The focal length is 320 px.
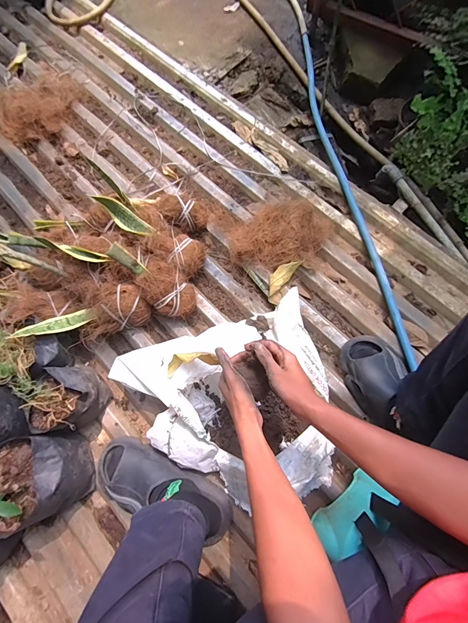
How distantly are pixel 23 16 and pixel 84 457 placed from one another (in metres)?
1.51

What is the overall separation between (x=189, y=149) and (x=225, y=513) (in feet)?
3.06

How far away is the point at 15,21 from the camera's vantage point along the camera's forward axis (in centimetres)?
113.4

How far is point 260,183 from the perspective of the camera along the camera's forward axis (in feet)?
2.91

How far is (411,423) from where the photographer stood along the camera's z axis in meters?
0.55

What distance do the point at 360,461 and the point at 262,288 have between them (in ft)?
1.51

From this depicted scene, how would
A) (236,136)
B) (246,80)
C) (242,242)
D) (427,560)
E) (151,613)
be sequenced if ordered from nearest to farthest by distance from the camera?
(151,613), (427,560), (242,242), (236,136), (246,80)

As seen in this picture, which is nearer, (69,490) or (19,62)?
(69,490)

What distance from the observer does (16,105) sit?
0.91 metres

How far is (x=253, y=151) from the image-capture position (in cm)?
90.7

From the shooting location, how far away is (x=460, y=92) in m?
0.72

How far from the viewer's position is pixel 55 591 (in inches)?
23.76

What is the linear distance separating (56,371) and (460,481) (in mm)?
663

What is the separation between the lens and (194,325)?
777mm

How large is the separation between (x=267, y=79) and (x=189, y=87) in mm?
252

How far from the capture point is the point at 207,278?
80.2cm

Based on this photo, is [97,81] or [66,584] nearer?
[66,584]

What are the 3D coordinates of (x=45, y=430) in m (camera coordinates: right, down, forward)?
(-0.355, 0.224, 0.599)

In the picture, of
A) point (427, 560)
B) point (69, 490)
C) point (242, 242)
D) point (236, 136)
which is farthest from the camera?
point (236, 136)

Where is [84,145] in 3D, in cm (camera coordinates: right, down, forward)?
(-44.4, -49.5, 94.8)

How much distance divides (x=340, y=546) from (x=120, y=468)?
41.8cm

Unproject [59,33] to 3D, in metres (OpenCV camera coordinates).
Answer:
(-0.606, -0.970, 1.107)

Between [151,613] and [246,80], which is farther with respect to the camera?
[246,80]
